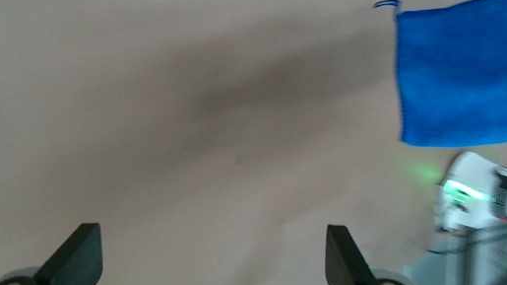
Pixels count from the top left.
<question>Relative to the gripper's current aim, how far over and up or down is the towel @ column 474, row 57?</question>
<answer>0.255 meters to the right, 0.090 meters up</answer>
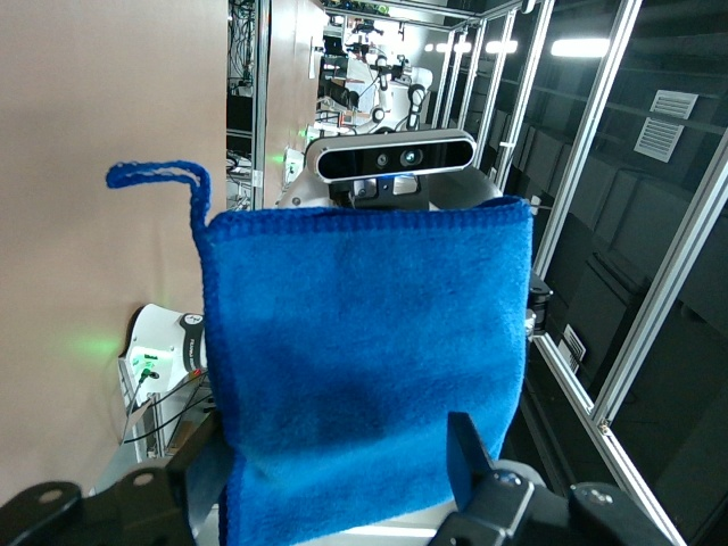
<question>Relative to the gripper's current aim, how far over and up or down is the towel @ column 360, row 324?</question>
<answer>0.008 meters to the right, 0.051 meters up</answer>
